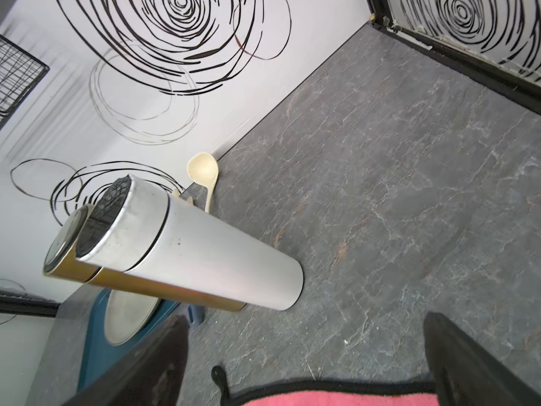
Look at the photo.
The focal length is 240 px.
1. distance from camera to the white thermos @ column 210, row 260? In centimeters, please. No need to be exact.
21 centimeters
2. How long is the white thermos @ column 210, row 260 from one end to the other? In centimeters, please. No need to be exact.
22 centimeters
